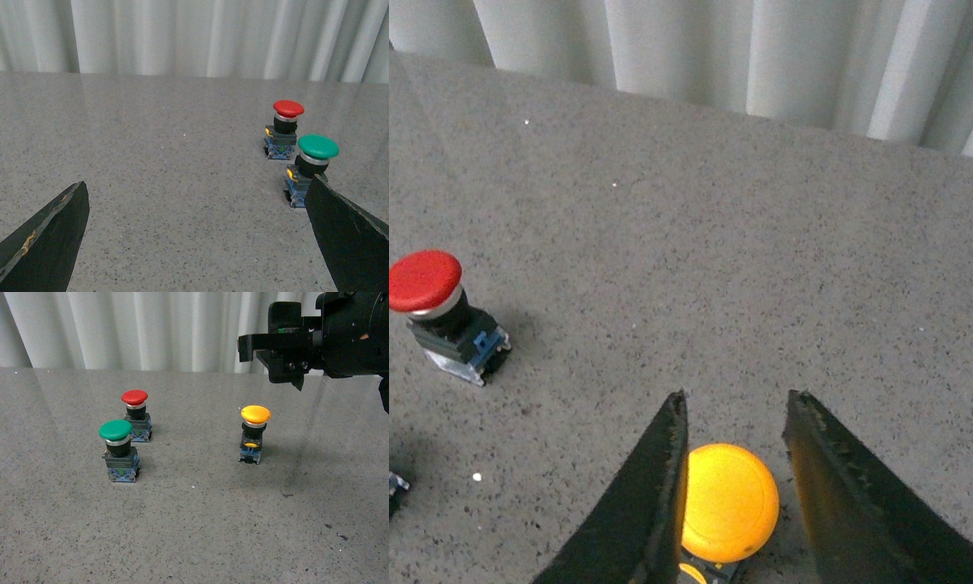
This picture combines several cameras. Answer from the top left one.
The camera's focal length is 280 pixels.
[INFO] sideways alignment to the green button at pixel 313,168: Right 5.3 inches
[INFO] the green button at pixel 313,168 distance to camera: 10.8 inches
